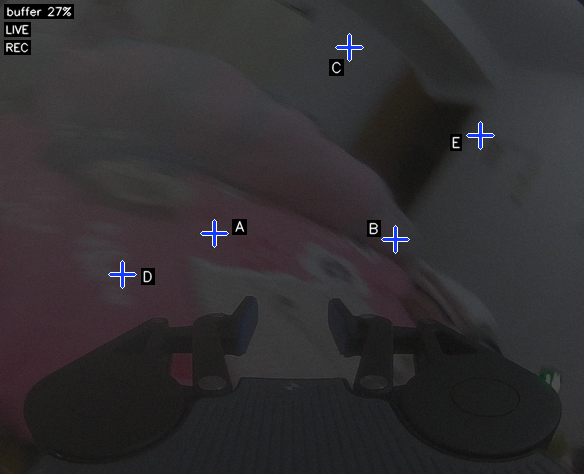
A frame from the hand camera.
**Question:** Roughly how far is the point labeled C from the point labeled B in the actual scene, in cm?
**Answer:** Best guess: 221.2 centimeters.

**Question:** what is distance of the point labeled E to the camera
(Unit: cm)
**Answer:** Roughly 187.4 centimeters.

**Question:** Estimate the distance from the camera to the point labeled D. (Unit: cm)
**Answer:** 31.2 centimeters or so.

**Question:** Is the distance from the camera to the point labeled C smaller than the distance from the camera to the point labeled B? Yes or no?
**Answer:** No

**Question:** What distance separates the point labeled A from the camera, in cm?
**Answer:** It's roughly 56.8 centimeters from the lens.

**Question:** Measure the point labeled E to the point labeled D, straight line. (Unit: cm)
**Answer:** 263.3 centimeters

